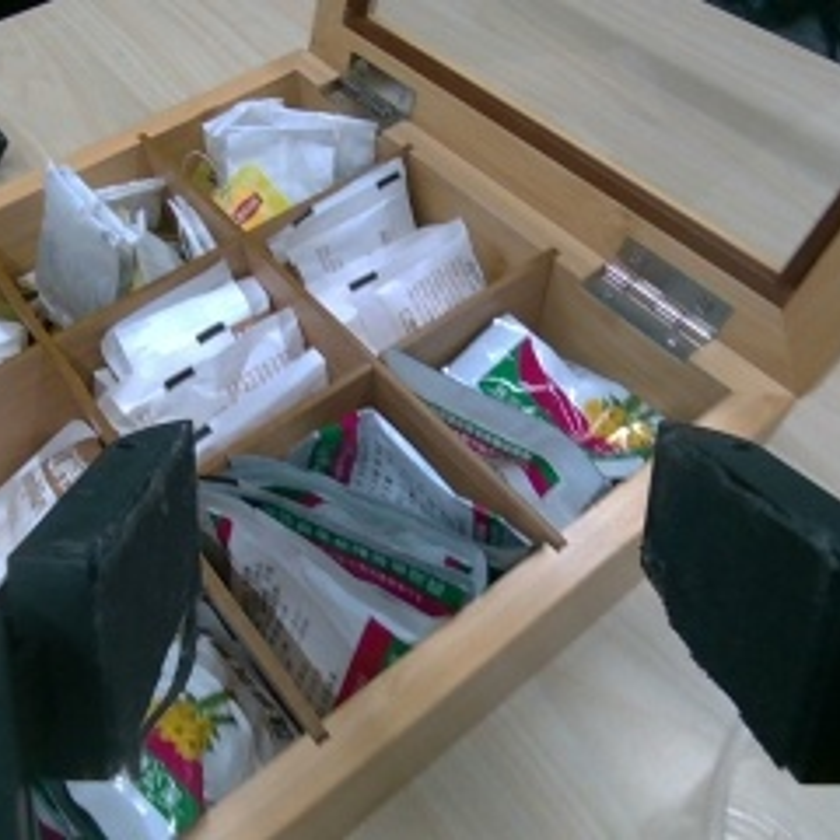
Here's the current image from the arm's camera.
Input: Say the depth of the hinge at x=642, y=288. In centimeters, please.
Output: Roughly 22.5 cm
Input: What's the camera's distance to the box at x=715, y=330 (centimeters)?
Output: Roughly 21.3 cm
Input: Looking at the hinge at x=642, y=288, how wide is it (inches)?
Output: Roughly 0.7 in
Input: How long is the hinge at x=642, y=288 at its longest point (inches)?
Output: Roughly 1.5 in
